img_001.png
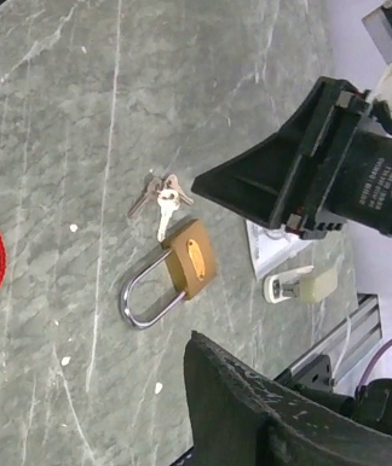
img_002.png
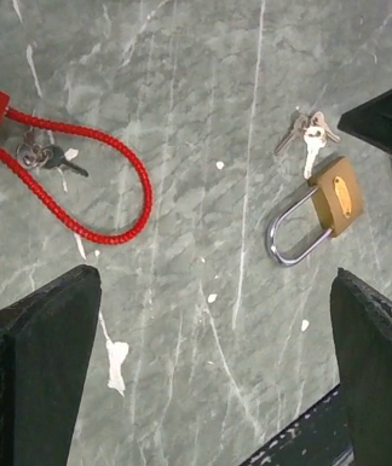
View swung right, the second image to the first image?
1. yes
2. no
1
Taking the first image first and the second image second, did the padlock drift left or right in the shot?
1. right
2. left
1
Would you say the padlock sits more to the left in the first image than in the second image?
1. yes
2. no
1
